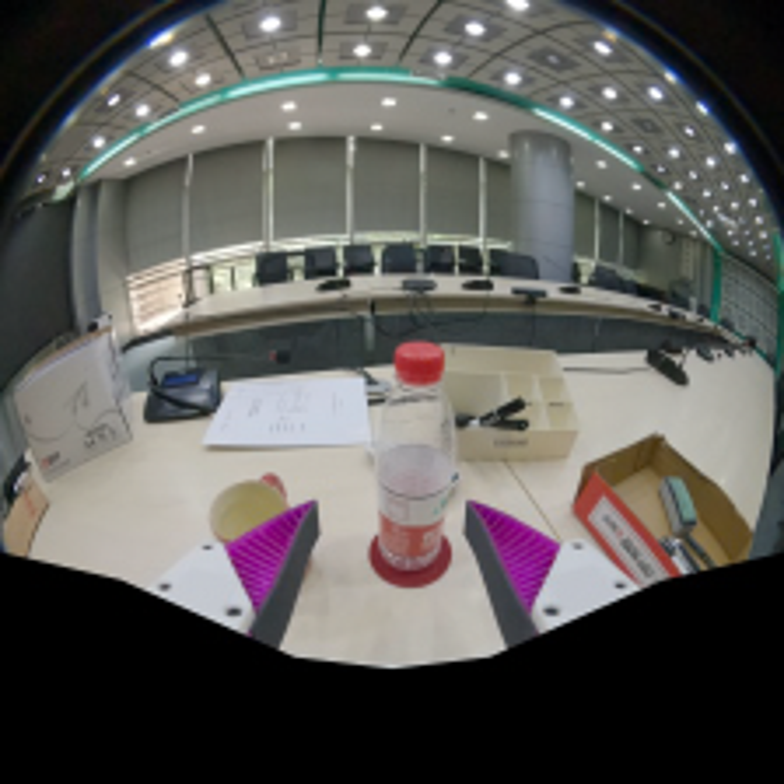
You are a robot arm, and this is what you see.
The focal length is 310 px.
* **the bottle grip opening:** 2.2 inches
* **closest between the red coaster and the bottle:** the bottle
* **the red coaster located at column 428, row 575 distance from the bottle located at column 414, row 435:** 7.0 inches
